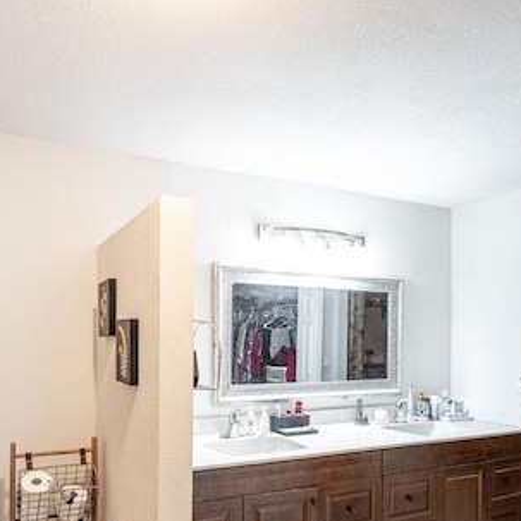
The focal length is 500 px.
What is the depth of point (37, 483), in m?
2.244
